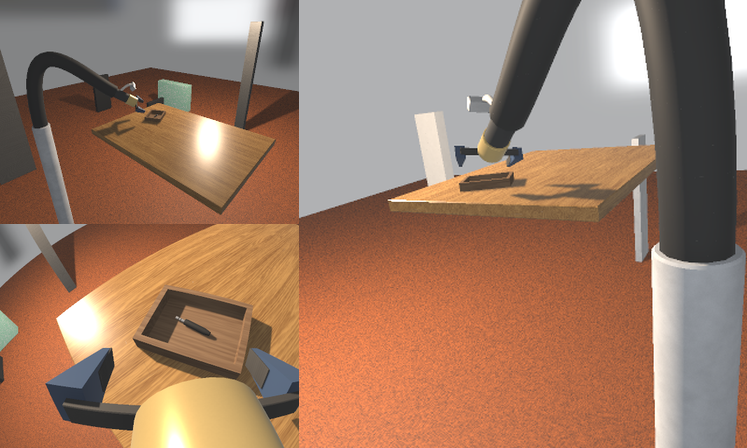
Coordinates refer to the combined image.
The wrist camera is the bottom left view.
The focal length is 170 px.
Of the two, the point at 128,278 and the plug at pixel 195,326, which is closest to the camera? the plug at pixel 195,326
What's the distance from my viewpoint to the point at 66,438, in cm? ~98.6 cm
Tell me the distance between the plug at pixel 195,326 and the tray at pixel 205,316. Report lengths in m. ~0.027 m
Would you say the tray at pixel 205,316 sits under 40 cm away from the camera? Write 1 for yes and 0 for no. 1
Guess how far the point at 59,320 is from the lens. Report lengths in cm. ~27.9 cm
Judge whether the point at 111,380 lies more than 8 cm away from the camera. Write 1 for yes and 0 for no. 1
